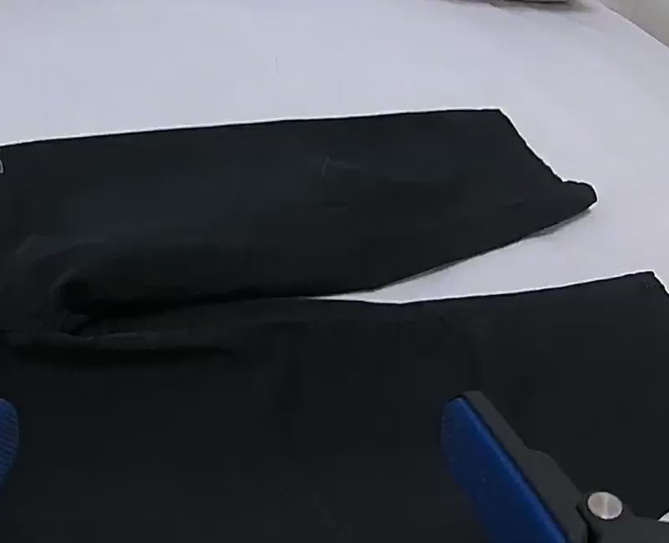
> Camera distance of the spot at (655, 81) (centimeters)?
104.6
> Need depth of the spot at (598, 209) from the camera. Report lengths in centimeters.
60.5
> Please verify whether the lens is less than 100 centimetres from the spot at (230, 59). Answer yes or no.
Yes
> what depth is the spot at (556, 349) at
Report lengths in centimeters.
42.6
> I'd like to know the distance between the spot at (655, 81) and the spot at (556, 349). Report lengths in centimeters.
101.6
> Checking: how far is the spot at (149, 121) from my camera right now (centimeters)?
62.8
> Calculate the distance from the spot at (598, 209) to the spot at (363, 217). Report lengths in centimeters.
33.2
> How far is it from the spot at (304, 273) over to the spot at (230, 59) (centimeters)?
50.2
